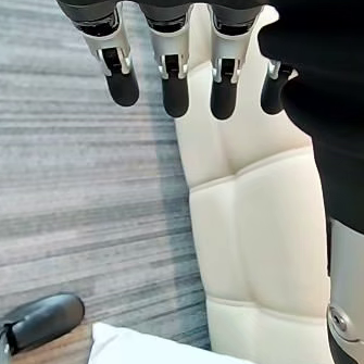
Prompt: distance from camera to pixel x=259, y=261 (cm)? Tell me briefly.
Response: The camera is separated from pixel x=259, y=261 by 43.3 cm.

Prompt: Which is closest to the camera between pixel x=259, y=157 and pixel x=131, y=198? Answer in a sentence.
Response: When pixel x=259, y=157 and pixel x=131, y=198 are compared by distance to the camera, the closer is pixel x=259, y=157.

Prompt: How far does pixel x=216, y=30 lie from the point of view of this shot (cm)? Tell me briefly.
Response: The image puts pixel x=216, y=30 at a depth of 13.5 cm.

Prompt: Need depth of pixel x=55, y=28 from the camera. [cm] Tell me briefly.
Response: The distance from the camera to pixel x=55, y=28 is 64.0 cm.

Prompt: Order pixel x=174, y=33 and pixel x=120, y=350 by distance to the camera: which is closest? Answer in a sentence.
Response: Pixel x=174, y=33 and pixel x=120, y=350 differ in depth, and the closer of them is pixel x=174, y=33.

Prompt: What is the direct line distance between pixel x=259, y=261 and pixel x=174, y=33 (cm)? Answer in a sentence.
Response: In the real scene, pixel x=259, y=261 and pixel x=174, y=33 are separated by 34.8 cm, point to point.

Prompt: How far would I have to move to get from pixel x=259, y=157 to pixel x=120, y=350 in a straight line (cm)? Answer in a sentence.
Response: A straight line from pixel x=259, y=157 to pixel x=120, y=350 would be 36.0 cm long.

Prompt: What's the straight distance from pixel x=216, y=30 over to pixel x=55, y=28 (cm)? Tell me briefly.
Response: Between pixel x=216, y=30 and pixel x=55, y=28, the distance is 60.7 cm.

